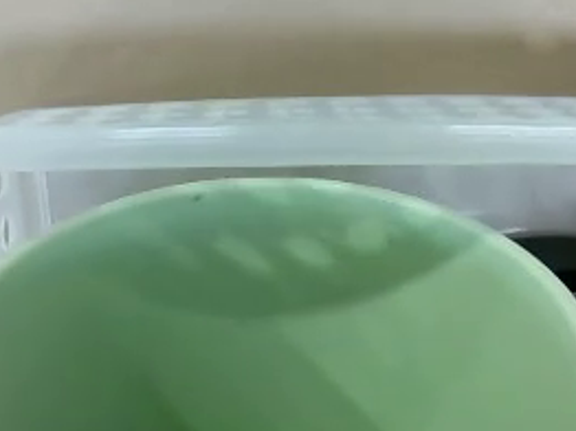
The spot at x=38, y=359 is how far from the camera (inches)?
4.3 inches.
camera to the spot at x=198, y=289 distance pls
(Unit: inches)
5.0 inches.
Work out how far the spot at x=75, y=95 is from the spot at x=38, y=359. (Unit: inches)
3.1 inches.
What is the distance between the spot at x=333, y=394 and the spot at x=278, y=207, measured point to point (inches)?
1.4 inches.
